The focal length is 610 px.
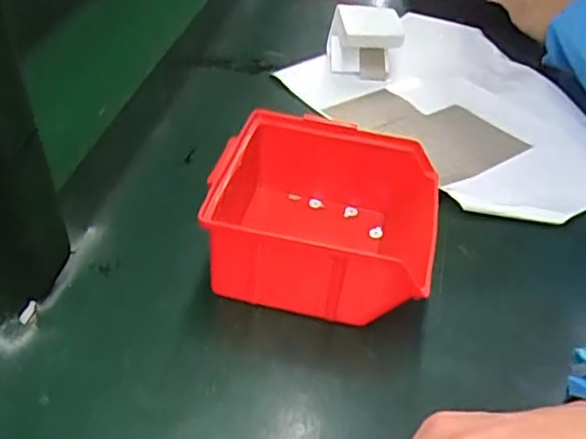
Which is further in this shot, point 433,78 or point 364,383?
point 433,78

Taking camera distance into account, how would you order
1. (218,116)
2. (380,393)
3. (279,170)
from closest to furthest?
(380,393)
(279,170)
(218,116)

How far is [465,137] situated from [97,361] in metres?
0.350

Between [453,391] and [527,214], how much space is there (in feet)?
0.549

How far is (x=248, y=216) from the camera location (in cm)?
45.2

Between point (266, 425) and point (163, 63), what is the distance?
1.197 feet

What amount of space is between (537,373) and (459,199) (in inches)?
5.58

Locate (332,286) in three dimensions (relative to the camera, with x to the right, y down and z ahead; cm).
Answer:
(2.2, 3.8, 34.5)

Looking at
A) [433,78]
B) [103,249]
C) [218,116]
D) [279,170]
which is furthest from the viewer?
[433,78]

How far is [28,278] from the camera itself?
0.362 meters

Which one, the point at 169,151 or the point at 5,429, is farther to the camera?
the point at 169,151

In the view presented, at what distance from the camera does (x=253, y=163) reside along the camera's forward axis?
41.9 centimetres

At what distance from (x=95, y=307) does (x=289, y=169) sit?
0.527 ft

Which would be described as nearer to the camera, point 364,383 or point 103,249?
point 364,383

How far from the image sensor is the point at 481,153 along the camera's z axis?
0.515 m

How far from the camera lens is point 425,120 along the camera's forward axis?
547 millimetres

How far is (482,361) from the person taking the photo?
1.216 feet

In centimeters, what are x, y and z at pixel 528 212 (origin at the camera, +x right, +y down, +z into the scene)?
(17.5, -0.5, 45.6)

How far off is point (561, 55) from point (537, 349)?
38.4 cm

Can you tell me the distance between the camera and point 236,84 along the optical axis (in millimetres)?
561

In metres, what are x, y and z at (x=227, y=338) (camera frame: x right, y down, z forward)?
(-0.038, 0.069, 0.359)

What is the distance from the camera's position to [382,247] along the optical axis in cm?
43.0

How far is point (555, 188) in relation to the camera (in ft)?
1.629
